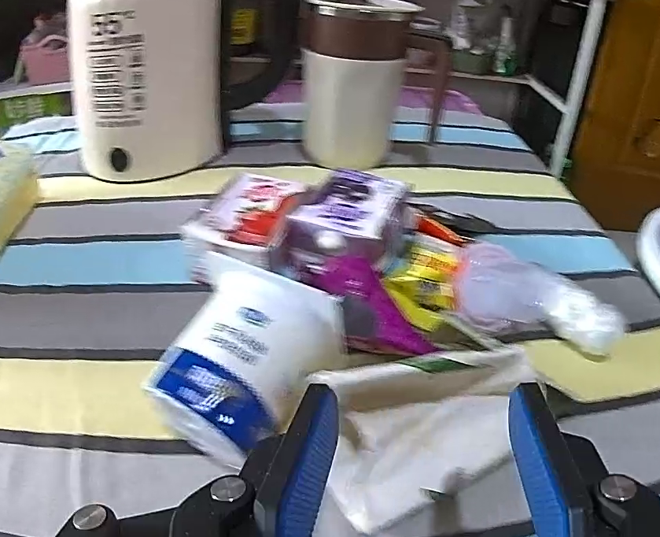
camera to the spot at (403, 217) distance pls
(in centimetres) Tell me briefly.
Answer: The distance from the camera to the spot at (403, 217) is 27.5cm.
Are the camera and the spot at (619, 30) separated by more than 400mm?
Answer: Yes.
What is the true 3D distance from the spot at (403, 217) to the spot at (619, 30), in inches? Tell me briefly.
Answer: The segment joining the spot at (403, 217) and the spot at (619, 30) has a length of 44.2in.
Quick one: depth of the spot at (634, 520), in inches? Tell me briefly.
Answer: The distance between the lens and the spot at (634, 520) is 2.3in.
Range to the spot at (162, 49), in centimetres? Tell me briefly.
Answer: Relative to the camera, the spot at (162, 49) sits at a depth of 31.9cm.
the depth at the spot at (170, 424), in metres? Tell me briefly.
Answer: Relative to the camera, the spot at (170, 424) sits at a depth of 0.178m.
